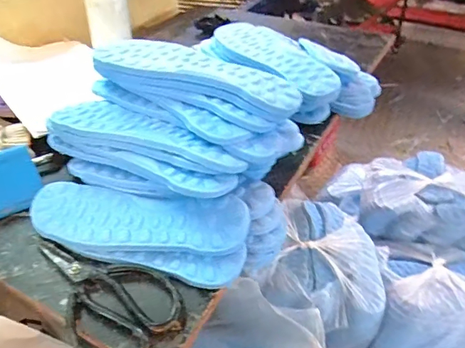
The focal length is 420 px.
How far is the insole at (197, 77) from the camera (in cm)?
47.8
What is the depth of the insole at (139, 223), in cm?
44.9
